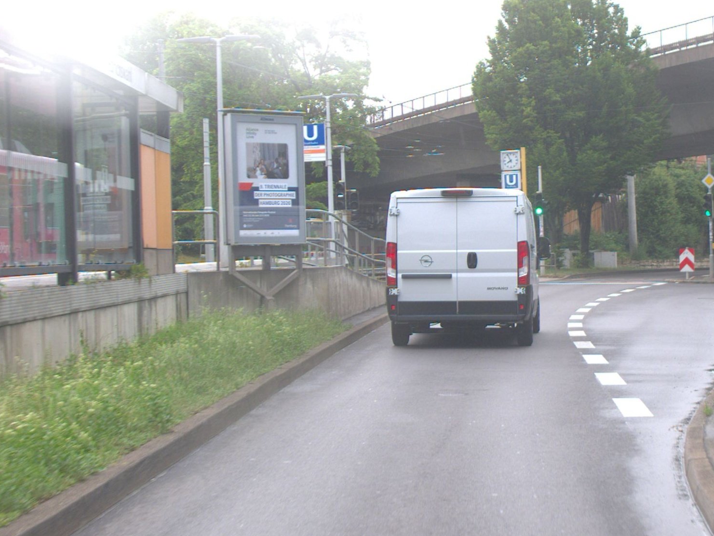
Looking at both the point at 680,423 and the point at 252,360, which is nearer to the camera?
the point at 680,423

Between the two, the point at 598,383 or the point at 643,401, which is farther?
the point at 598,383

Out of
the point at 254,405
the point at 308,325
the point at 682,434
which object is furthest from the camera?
the point at 308,325

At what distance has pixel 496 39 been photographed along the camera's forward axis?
65581 millimetres

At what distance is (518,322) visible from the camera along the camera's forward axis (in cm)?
2229

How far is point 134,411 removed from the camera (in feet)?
38.1

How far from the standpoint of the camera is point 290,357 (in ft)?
60.8

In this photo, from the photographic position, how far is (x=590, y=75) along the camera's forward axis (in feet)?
212

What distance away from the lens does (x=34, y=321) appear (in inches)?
601

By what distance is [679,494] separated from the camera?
9.83 meters

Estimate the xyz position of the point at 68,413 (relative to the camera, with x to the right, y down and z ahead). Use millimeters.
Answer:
(-1968, 983, 11258)

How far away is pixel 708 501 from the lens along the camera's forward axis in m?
9.22

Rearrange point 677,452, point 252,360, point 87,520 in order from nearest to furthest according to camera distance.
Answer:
1. point 87,520
2. point 677,452
3. point 252,360

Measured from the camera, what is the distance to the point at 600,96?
63.7 metres

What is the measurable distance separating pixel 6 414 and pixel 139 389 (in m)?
2.10

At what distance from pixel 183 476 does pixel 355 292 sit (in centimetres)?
1692

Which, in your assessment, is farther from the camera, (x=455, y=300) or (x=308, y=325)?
(x=455, y=300)

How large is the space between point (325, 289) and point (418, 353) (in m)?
4.25

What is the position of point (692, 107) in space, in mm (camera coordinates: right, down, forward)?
(15859, -7519, 78046)

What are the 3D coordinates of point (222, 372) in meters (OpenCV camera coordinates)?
(-1.24, 0.97, 15.35)

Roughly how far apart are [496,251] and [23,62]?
735 cm

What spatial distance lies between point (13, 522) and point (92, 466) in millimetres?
1473

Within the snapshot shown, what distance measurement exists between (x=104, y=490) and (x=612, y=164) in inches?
2154
